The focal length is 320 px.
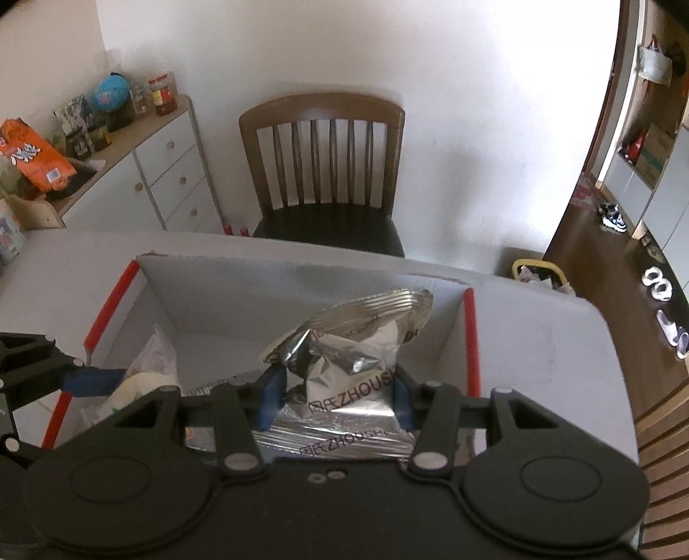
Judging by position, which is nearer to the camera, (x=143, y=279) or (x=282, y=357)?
(x=282, y=357)

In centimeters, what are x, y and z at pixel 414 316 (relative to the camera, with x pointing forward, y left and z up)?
(14.7, -3.7, -1.0)

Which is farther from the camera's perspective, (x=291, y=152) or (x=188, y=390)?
(x=291, y=152)

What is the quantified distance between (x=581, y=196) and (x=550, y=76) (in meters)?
1.795

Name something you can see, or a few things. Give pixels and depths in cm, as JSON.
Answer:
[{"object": "crinkly silver foil snack bag", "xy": [353, 345], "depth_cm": 13.5}, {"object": "wooden chair", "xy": [323, 172], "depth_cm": 94.3}]

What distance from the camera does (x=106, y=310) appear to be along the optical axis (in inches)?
8.33

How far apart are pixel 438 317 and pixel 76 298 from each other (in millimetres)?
483

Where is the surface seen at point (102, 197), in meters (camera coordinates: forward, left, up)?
(0.605, 0.570, 0.238)

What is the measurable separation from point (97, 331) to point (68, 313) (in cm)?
24.9

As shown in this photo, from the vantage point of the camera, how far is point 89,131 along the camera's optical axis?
65.5 centimetres

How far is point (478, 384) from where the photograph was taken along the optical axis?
0.166 m

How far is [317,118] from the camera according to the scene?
2.604 feet

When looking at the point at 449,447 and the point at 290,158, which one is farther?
the point at 290,158

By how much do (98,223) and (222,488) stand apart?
82.1cm

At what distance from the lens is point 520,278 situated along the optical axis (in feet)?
3.239

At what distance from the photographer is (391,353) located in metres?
0.133

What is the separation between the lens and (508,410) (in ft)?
0.246

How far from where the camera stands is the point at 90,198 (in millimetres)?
564
